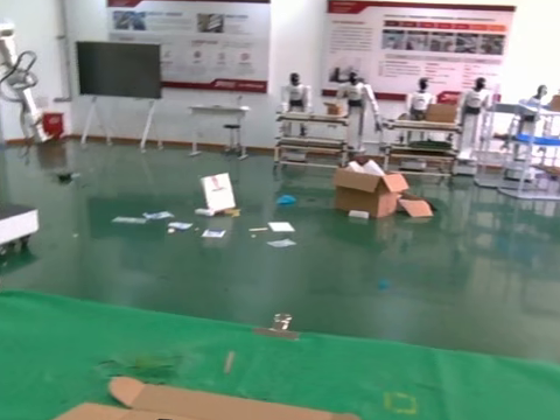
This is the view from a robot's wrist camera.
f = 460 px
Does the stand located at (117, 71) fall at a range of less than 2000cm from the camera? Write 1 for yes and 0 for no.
1
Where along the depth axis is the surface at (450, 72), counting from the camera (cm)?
663cm
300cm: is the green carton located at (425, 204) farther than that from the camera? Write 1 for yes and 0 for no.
not in view
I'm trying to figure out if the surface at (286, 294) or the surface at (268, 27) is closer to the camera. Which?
the surface at (286, 294)
